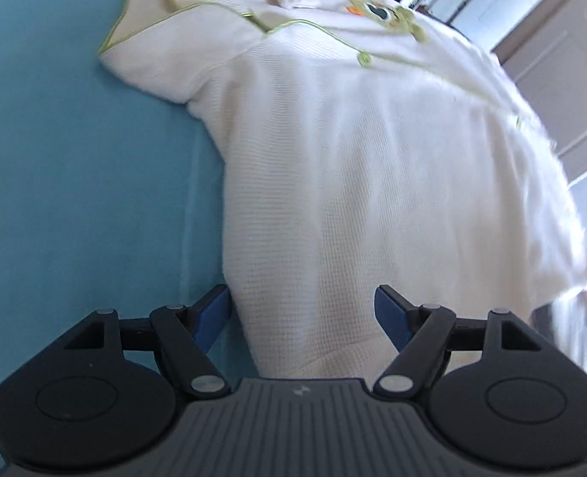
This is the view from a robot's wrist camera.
which is nearer, the spot at column 554, row 130 or the bed cover located at column 59, row 174
Answer in a sentence. It looks like the bed cover located at column 59, row 174 is nearer.
how far the spot at column 127, row 150 from the bed cover located at column 59, row 174
Tell me briefly. Straight line: 44 mm.
I want the one farther from the camera, the spot at column 282, row 2 or the spot at column 52, row 133. Tell me briefly. the spot at column 282, row 2
Which one's further back, the spot at column 50, row 297 or the spot at column 112, row 117? Answer in a sentence. The spot at column 112, row 117 is the farther one.
Roughly how far is the spot at column 282, row 2 from the spot at column 554, row 130 in the actual scene? Answer in a sentence. I'd say 1663 mm.
Any idea how far the spot at column 50, row 297 is from the spot at column 52, row 133? Tell me briefly. Roughly 99 mm in a straight line.
